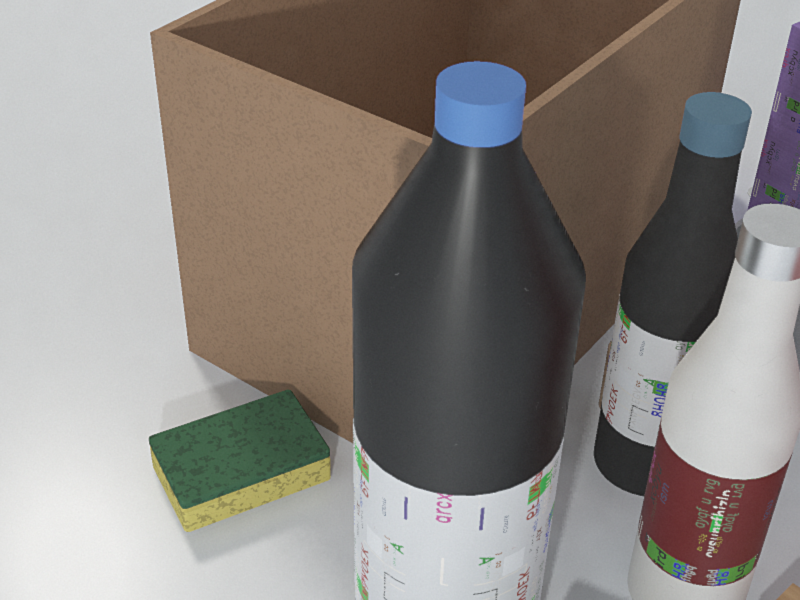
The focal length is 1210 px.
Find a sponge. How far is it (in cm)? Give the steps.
Location: (239, 459)
Opposite edges: (162, 486), (316, 429)
Size in pixels = sqrt((316 - 162)^2 + (486 - 429)^2) = 164 px
Physical size: about 8.9 cm
Depth = focal length * physical size / size in pixels = 1210 * 8.9 / 164 = 65.7 cm
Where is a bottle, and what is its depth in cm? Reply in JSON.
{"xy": [726, 428], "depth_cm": 51.9}
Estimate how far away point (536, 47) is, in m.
0.849
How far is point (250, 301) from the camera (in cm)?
69.6
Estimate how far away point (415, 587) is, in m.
0.511
